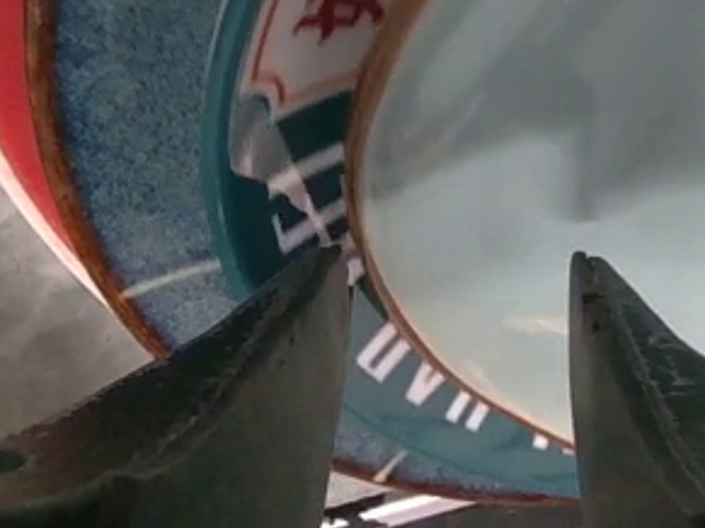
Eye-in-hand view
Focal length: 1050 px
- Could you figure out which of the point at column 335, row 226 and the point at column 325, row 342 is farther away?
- The point at column 335, row 226
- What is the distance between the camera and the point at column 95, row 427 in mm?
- 89 millimetres
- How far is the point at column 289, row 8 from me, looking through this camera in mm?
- 120 millimetres
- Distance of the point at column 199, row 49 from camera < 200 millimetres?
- Yes
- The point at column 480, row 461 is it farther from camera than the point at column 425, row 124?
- Yes
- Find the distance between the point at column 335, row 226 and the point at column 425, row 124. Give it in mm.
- 21 millimetres
